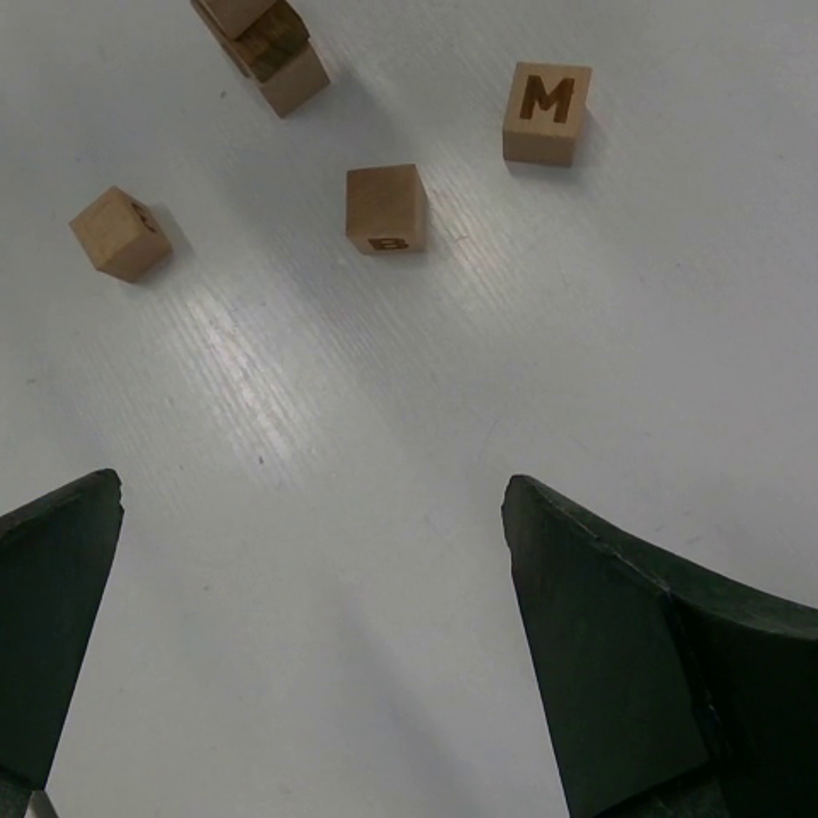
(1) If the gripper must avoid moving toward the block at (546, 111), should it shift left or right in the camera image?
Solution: left
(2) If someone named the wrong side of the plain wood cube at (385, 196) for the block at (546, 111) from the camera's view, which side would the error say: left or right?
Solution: left
